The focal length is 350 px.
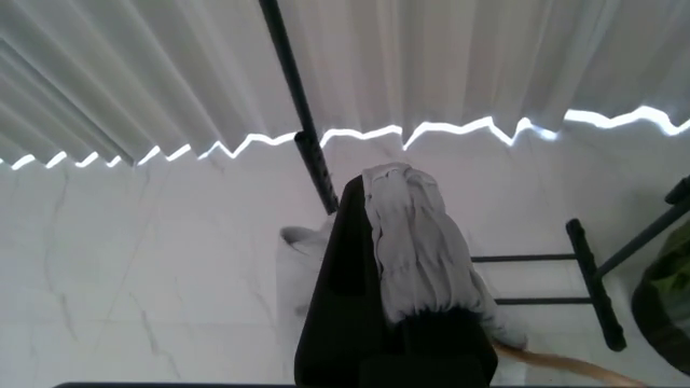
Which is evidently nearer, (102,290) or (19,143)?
(102,290)

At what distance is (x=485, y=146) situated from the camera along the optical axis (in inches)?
55.86

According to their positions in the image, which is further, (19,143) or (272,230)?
(19,143)

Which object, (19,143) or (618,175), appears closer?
(618,175)

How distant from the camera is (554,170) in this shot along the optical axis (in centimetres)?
131.4

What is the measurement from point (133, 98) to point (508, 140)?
4.988 feet

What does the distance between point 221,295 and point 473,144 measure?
1141 millimetres

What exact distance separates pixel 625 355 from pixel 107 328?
1676mm

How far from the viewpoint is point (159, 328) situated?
123.5 centimetres

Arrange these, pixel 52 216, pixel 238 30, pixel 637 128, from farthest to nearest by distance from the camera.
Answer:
pixel 52 216 → pixel 637 128 → pixel 238 30

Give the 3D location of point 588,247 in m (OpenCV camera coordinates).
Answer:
(0.776, 0.160, 1.109)

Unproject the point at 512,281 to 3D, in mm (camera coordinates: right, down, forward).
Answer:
(544, 274, 1128)

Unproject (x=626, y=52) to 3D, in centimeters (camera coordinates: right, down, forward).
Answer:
(91.9, -47.3, 113.0)

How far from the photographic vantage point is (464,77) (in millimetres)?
1258

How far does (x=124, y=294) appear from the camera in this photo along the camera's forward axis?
1.33 m

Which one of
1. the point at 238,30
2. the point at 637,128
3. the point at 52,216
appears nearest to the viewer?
the point at 238,30

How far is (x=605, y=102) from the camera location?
1313 millimetres

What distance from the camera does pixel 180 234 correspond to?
1432mm

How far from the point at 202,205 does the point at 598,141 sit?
5.311 ft

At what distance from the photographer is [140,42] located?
1.19m

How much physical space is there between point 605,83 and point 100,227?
2086 millimetres

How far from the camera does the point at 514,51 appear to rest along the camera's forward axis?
1.15 m

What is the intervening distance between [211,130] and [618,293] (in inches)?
63.56
